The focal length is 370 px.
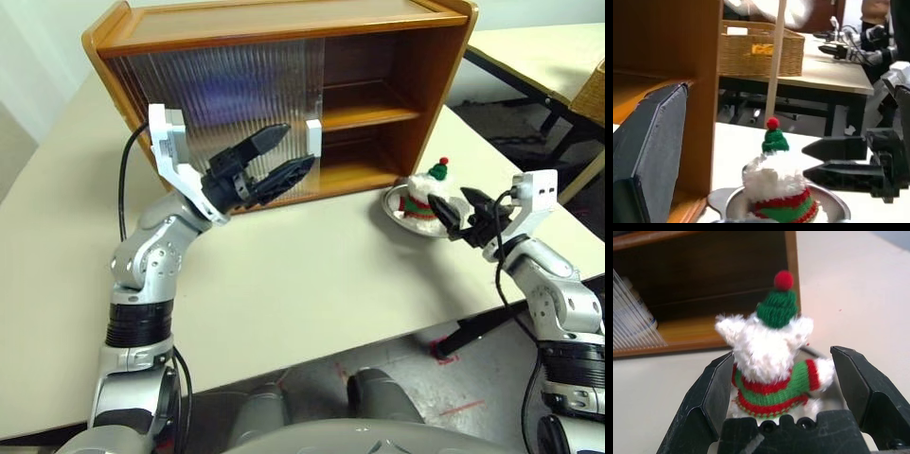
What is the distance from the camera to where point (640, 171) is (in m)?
0.07

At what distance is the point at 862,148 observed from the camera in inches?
15.34

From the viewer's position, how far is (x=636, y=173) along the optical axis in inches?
2.81

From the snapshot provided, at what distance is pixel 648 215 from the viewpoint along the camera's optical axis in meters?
0.08

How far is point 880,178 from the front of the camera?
33.2 centimetres

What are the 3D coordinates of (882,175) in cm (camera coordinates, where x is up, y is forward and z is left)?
(-5.6, 33.1, -10.6)

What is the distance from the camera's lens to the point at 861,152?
0.39m

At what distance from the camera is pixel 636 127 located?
82 millimetres

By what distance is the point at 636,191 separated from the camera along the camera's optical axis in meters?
0.07

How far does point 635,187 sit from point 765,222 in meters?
0.03

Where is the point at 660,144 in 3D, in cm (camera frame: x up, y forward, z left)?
(-0.7, 8.4, 2.2)

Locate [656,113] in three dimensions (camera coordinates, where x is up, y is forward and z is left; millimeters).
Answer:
(0, 86, 24)

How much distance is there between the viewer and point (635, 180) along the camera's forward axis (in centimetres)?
7.1
